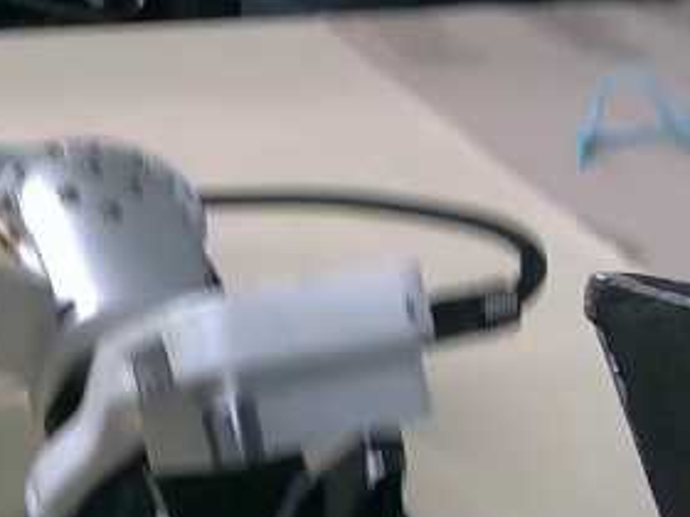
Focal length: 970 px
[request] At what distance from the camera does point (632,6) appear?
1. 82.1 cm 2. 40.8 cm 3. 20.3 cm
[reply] 1
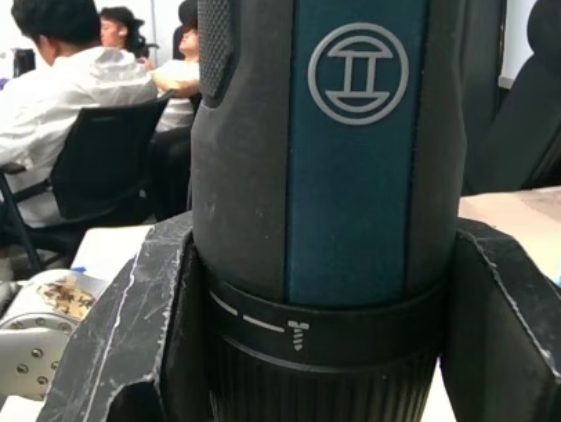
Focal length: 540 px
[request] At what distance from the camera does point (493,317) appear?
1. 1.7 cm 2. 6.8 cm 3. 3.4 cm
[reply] 2
